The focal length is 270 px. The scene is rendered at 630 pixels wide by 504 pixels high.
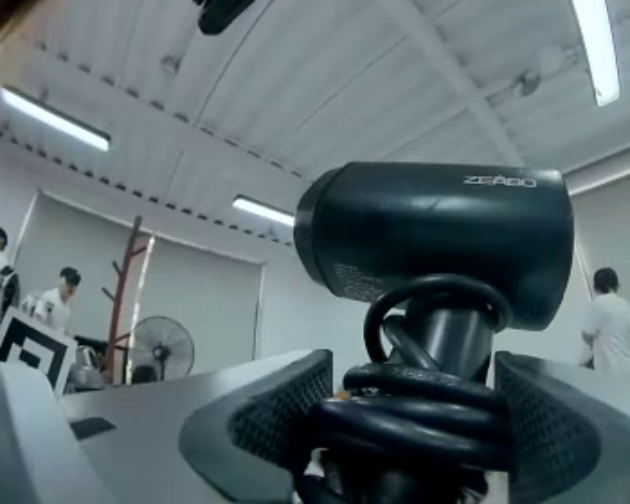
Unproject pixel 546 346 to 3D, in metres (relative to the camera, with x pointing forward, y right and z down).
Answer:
(2.236, 2.429, 1.166)

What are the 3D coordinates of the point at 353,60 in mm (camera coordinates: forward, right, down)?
(1759, 208, -1437)

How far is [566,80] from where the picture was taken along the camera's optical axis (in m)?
1.333

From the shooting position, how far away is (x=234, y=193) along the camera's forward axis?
3.875 metres

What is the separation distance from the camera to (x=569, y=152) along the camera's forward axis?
6.700 ft

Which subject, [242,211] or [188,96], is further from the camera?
[242,211]

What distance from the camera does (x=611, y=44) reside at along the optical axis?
68.2 centimetres

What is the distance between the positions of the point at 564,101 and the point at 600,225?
151.4cm

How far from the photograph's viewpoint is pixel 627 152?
1.598 metres

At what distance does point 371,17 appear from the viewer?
1413 mm

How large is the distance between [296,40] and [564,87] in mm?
2303

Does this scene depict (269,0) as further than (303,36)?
No

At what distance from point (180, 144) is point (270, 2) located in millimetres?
1734

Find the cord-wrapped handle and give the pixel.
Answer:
(414, 449)

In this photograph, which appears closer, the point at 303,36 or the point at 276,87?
the point at 303,36

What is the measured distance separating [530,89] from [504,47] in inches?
17.60

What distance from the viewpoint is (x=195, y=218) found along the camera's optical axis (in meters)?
4.715

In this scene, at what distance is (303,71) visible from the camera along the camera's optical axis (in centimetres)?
193.0
